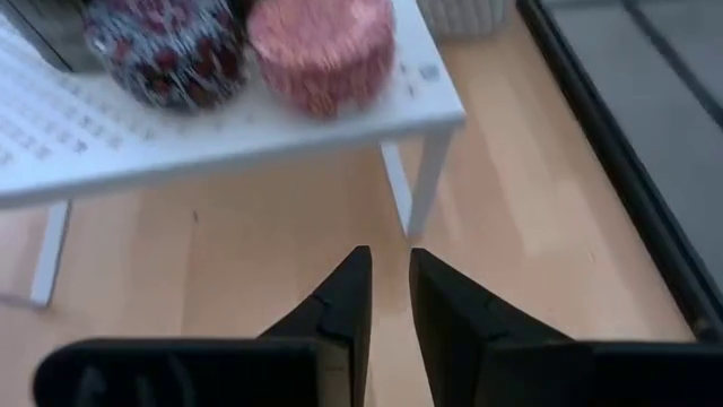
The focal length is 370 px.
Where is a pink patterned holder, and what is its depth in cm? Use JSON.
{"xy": [322, 40], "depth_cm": 14.5}
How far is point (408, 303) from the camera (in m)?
0.287
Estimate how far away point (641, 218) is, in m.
0.309
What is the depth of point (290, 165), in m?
0.350
